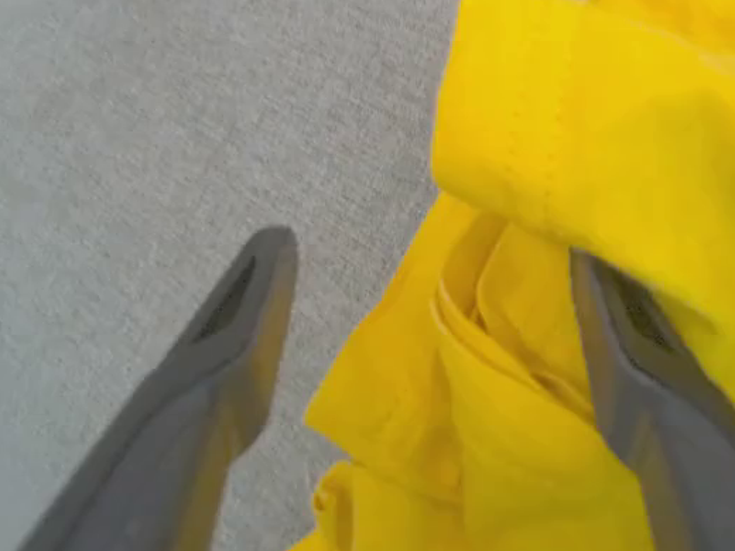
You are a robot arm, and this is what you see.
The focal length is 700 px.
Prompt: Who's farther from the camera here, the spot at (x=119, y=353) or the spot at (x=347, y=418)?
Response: Of the spot at (x=119, y=353) and the spot at (x=347, y=418), the one farther from the camera is the spot at (x=119, y=353).

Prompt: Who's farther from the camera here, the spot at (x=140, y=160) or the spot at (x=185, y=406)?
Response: Of the spot at (x=140, y=160) and the spot at (x=185, y=406), the one farther from the camera is the spot at (x=140, y=160).

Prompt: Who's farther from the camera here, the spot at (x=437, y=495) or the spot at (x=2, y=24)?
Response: Of the spot at (x=437, y=495) and the spot at (x=2, y=24), the one farther from the camera is the spot at (x=2, y=24).

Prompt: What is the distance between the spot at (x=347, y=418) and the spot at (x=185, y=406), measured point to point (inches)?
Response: Measured point to point, the spot at (x=347, y=418) and the spot at (x=185, y=406) are 2.0 inches apart.

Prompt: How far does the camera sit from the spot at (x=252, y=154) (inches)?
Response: The z-distance from the camera to the spot at (x=252, y=154) is 6.9 inches.

